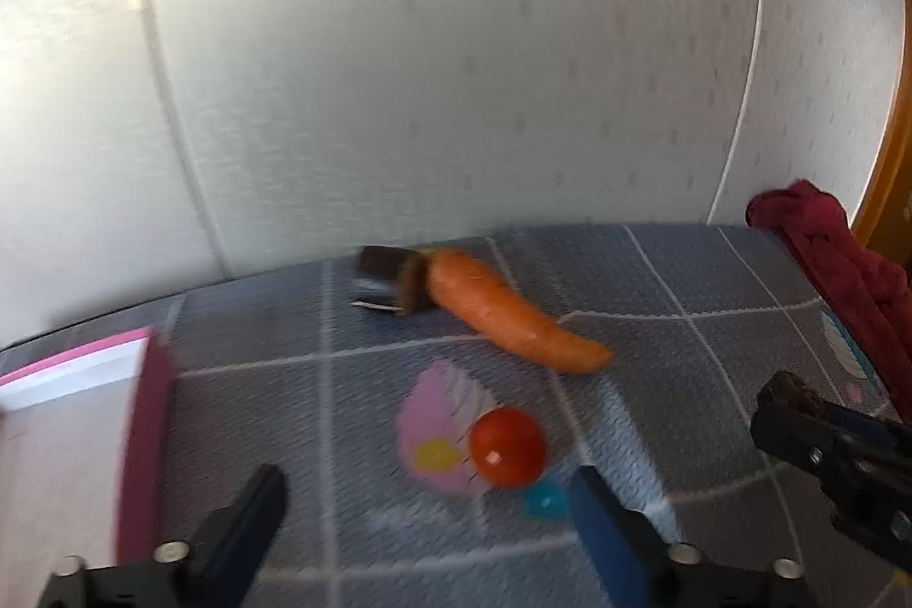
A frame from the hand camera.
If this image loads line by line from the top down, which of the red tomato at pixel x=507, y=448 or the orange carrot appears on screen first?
the orange carrot
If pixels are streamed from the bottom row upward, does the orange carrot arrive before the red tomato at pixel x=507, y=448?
no
